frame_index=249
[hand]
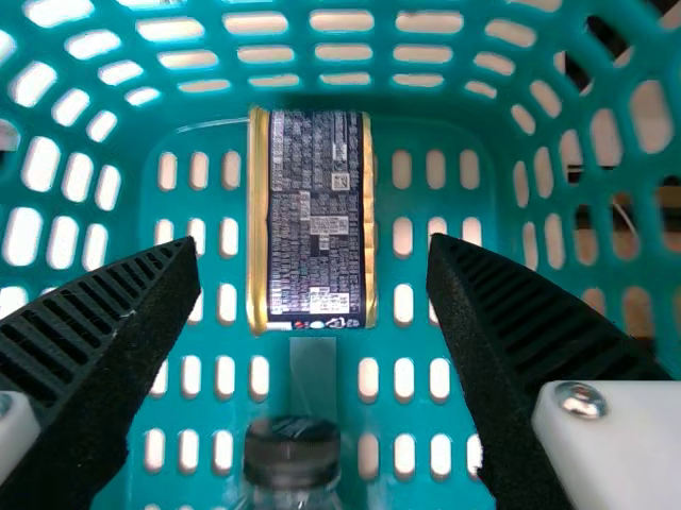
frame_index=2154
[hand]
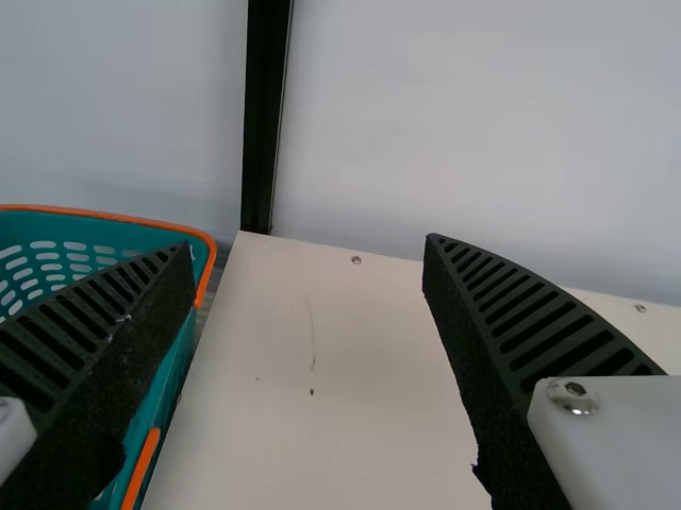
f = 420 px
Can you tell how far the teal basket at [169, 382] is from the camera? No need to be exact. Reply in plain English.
It's roughly 35 cm from the lens.

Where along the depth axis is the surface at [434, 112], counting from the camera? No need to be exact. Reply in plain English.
Roughly 52 cm from the viewpoint.

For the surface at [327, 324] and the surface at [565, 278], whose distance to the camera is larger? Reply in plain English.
The surface at [565, 278] is more distant.

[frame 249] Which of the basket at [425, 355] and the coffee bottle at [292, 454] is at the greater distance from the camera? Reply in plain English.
It's the basket.

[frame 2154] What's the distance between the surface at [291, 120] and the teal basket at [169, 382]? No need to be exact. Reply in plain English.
My estimate is 34 cm.

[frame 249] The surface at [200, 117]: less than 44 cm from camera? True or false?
True

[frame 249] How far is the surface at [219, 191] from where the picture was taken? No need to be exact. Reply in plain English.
The camera is 23 cm from the surface at [219, 191].

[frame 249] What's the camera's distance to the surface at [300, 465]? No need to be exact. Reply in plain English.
It's about 16 cm away.

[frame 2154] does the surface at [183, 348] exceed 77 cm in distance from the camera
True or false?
False

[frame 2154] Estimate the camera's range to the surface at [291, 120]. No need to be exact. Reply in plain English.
Looks like 53 cm.

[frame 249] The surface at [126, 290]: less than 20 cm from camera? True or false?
True

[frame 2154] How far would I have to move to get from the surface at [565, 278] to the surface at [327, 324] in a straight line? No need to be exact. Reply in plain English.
About 43 cm.

